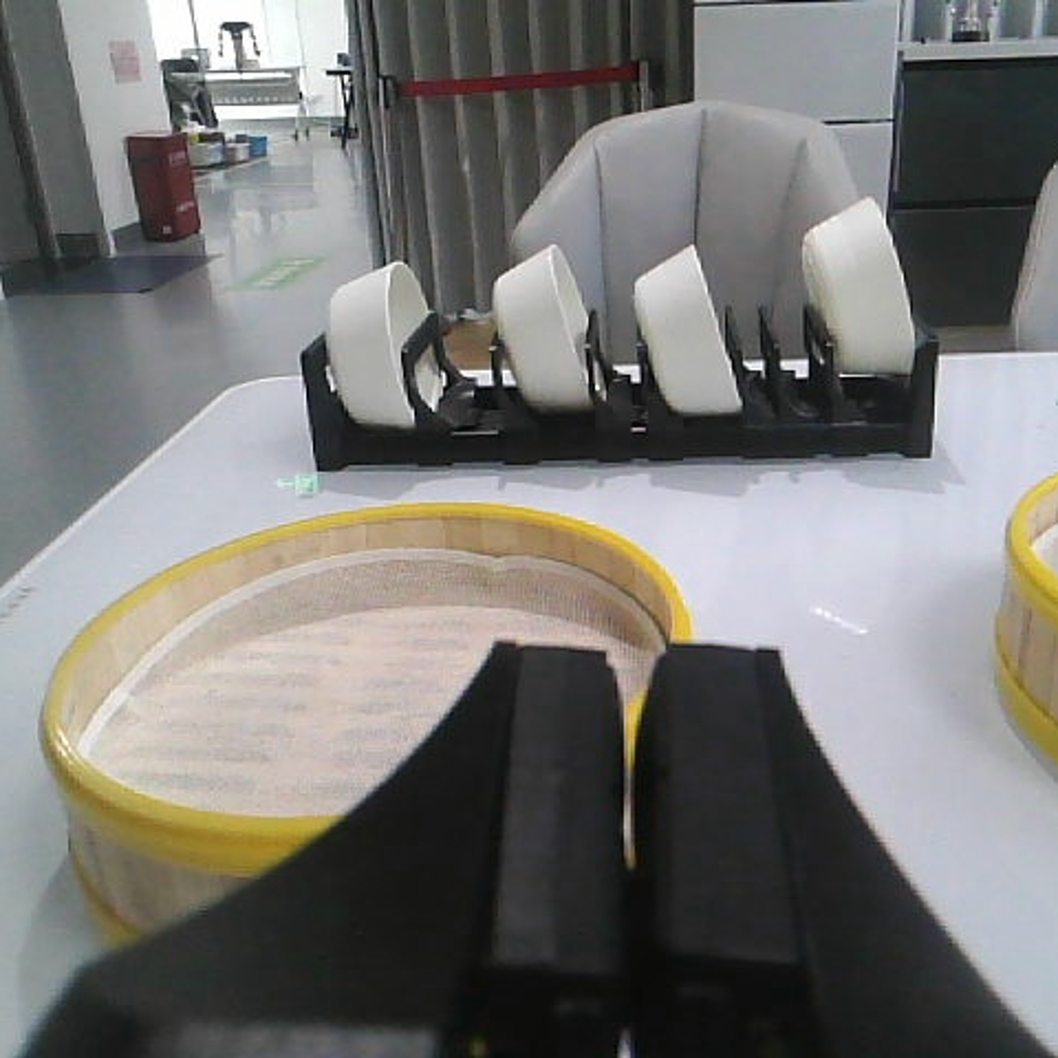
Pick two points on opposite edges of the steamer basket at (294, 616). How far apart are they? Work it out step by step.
Physical size: about 21.8 cm
Edges: (62, 790), (634, 546)
Size in the image = sqrt((634 - 62)^2 + (790 - 546)^2) = 622 px
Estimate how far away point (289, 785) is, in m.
0.384
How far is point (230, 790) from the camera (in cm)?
38.1
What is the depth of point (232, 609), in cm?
45.9
